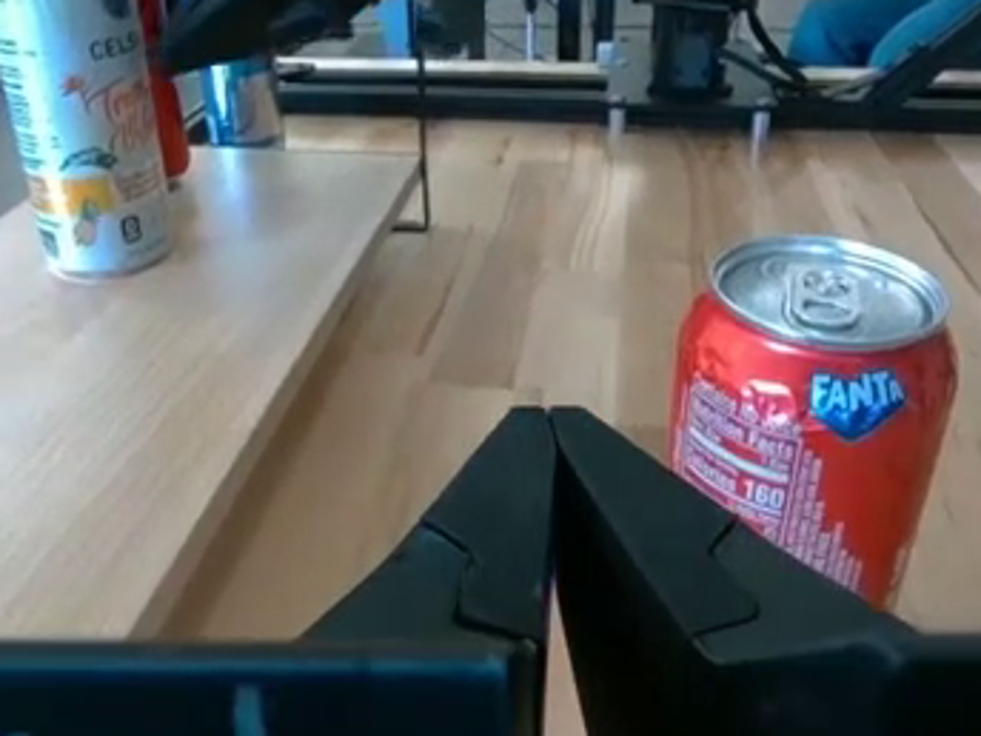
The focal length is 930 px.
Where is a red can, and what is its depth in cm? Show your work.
Pixel: (814, 395)
Edge pixels: (676, 366), (938, 446)
Apparent size = √((938 − 676)² + (446 − 366)²) = 274 px
True size ≈ 6.1 cm
Distance = focal length × true size / apparent size = 930 × 6.1 / 274 = 20.7 cm
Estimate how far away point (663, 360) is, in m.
0.421
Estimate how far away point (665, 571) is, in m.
0.066
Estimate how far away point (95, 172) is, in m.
0.380
